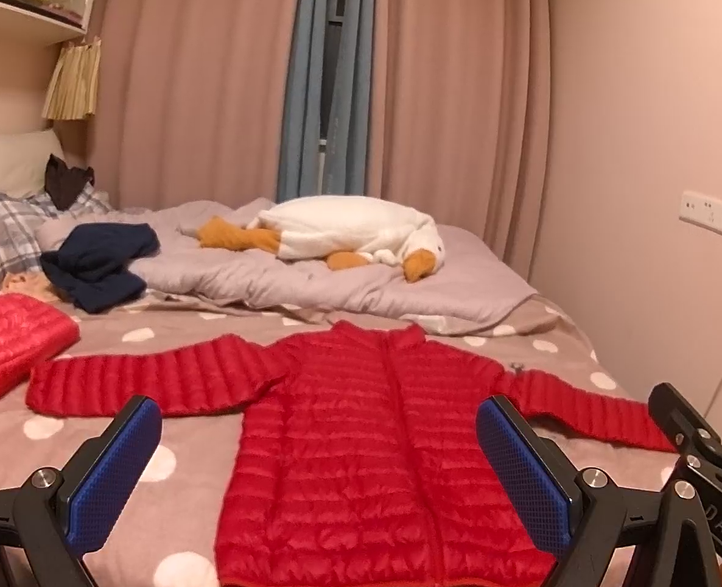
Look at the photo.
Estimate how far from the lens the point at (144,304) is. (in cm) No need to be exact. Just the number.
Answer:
78
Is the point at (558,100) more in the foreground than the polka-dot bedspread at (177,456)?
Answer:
no
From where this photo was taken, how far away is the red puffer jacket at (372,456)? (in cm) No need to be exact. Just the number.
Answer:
43
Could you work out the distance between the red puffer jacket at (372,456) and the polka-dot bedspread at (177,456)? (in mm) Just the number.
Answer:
249
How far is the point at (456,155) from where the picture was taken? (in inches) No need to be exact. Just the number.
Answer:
62
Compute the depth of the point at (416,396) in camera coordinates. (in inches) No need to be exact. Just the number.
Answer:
23
